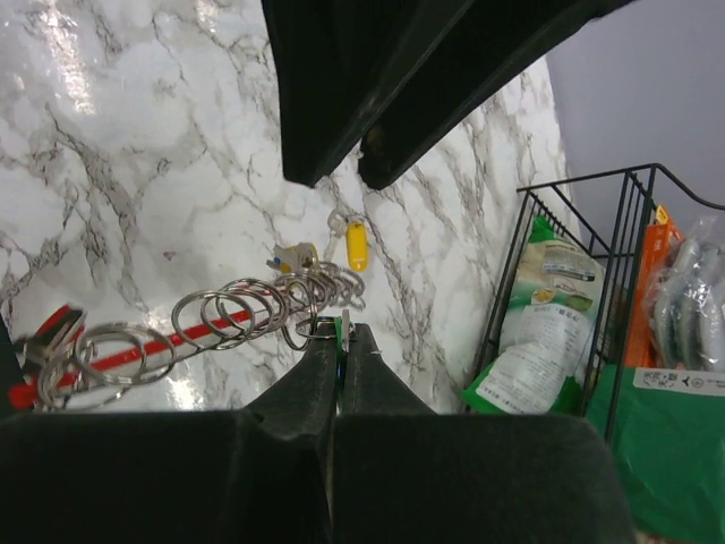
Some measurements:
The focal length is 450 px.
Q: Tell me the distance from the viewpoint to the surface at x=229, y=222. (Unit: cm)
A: Roughly 36.8 centimeters
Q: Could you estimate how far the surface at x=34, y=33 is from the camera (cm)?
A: Roughly 29.6 centimeters
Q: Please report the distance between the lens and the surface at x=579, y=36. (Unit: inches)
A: Roughly 24.7 inches
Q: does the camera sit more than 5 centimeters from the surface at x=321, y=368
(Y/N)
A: Y
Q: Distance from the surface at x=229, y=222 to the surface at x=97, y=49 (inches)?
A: Roughly 6.0 inches
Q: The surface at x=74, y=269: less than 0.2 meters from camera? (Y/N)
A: N
